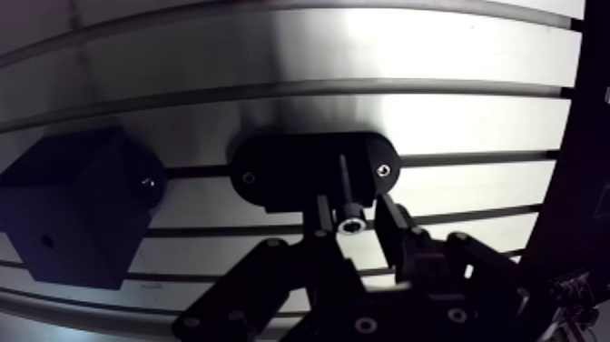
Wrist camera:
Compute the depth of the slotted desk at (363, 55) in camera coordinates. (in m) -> 0.181 m
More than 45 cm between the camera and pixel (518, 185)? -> no
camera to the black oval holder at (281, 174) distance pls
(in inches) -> 8.0 in
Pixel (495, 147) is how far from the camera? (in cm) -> 20.9 cm
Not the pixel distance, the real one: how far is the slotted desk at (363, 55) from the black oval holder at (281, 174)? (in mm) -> 82 mm
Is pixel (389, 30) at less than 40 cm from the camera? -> yes
